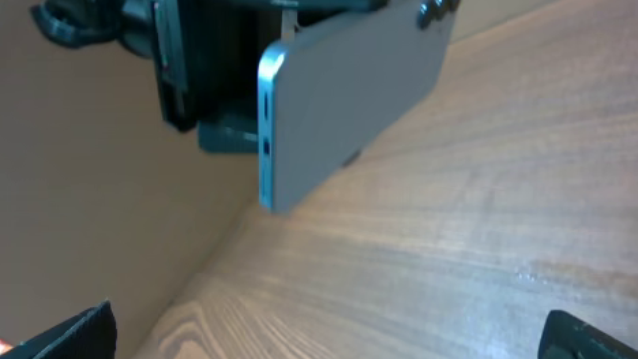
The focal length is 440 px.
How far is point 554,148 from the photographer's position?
0.375 metres

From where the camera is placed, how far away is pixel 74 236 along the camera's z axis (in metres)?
0.783

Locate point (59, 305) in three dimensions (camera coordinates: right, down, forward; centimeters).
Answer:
(-44.7, 21.6, 77.0)

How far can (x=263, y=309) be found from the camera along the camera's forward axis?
1.876ft

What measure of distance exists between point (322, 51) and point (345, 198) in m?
0.472

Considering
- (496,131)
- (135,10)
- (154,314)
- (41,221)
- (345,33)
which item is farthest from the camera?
(154,314)

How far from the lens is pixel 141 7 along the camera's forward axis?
0.212 m

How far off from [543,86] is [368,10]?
35.2 cm

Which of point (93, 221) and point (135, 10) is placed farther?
point (93, 221)

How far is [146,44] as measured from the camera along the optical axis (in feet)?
0.734

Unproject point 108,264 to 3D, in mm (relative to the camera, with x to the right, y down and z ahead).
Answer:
(-380, 152, 807)

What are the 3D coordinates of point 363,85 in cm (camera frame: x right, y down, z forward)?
(1.8, -3.9, 18.2)

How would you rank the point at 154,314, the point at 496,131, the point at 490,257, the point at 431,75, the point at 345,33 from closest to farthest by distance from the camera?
the point at 345,33
the point at 431,75
the point at 490,257
the point at 496,131
the point at 154,314

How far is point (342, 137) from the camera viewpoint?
7.44 inches

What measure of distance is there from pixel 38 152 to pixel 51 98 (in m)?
0.096

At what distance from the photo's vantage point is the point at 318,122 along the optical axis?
167mm

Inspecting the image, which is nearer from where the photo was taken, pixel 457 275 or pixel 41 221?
pixel 457 275

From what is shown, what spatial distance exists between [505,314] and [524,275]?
0.032 metres

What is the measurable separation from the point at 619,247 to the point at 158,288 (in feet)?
2.529

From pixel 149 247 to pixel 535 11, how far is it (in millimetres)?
747

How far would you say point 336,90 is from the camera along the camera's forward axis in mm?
167

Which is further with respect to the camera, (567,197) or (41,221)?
(41,221)

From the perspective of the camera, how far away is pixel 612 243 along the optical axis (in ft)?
0.914
